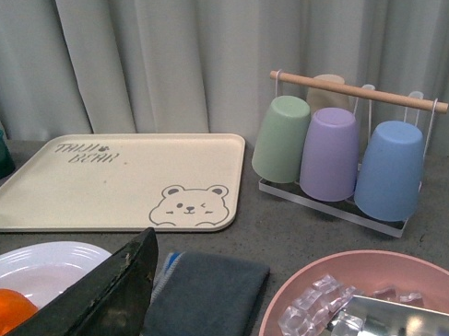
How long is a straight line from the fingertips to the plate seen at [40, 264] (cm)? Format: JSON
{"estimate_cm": 44.6}

